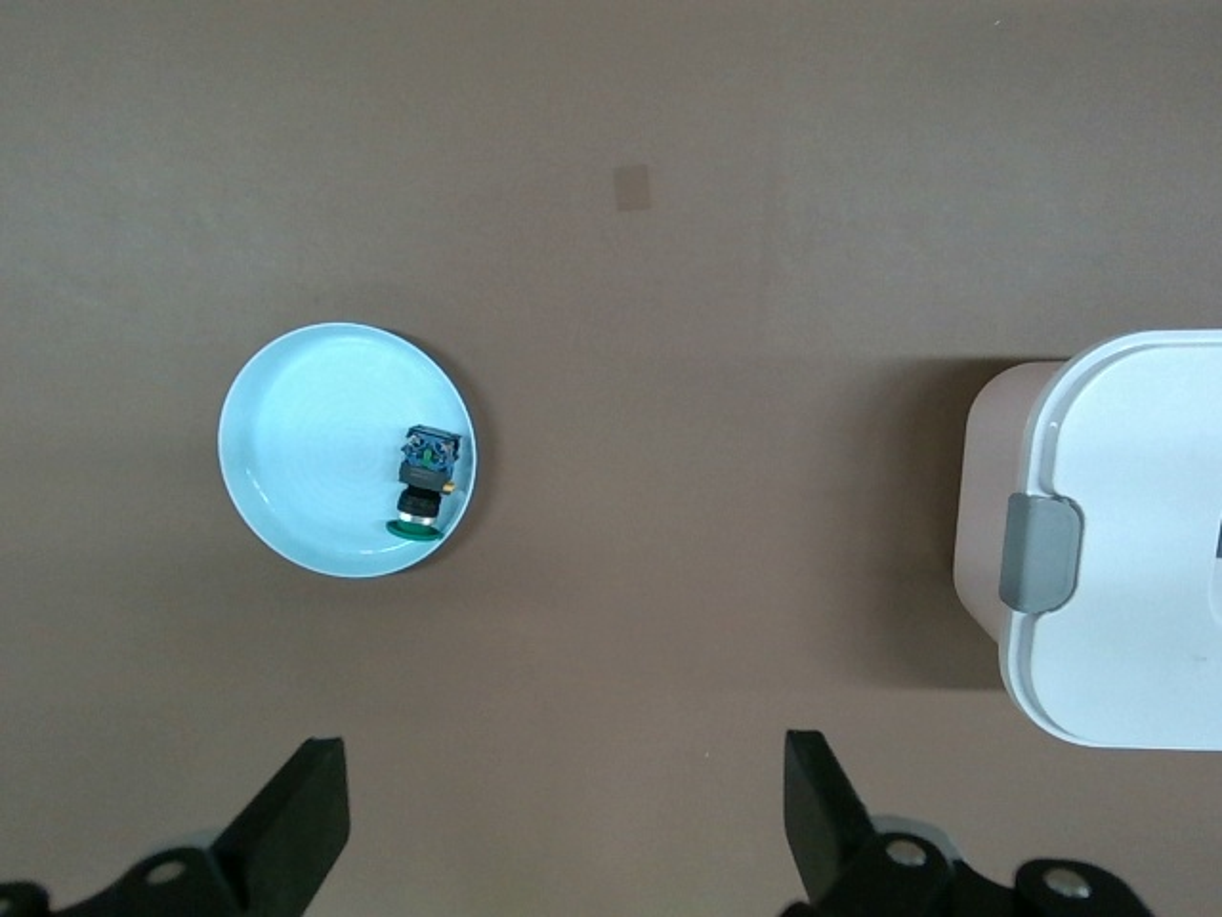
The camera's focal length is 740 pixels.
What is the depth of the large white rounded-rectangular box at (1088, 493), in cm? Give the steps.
True size ≈ 21.7 cm
Opposite edges: (1088, 352), (1088, 744)
Size in pixels = 744 − 352 = 392 px
Distance = focal length × true size ÷ size in pixels = 740 × 21.7 ÷ 392 = 41.0 cm
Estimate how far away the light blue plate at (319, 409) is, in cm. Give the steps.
True size ≈ 18.6 cm
Opposite edges: (218, 449), (476, 449)
Size in pixels = 476 − 218 = 258 px
Distance = focal length × true size ÷ size in pixels = 740 × 18.6 ÷ 258 = 53.3 cm
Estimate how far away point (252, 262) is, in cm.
52.2
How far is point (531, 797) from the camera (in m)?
0.59
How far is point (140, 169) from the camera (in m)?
0.51
